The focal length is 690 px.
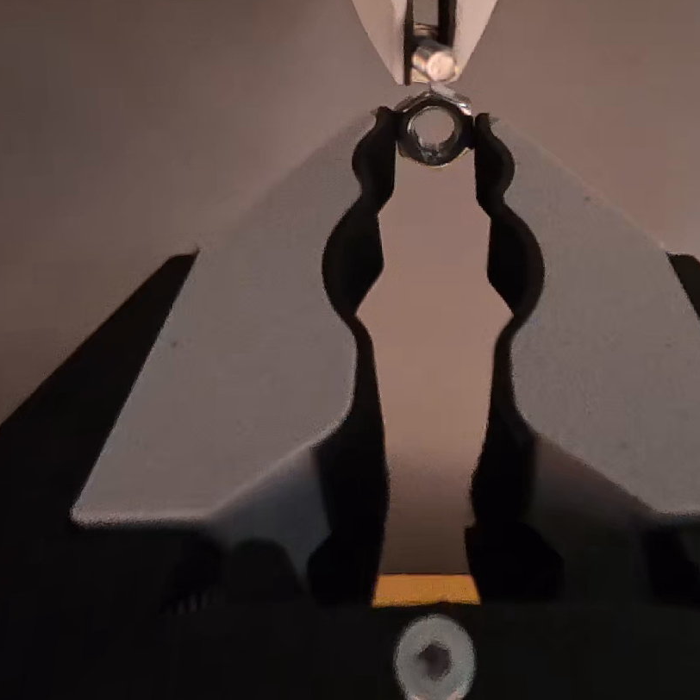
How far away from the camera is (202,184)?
0.265m

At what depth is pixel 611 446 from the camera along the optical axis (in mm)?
71

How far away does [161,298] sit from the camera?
9.3 cm

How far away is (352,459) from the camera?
7.8 cm

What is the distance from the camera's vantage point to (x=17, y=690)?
0.064 m

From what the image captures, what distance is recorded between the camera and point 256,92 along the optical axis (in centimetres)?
26.1
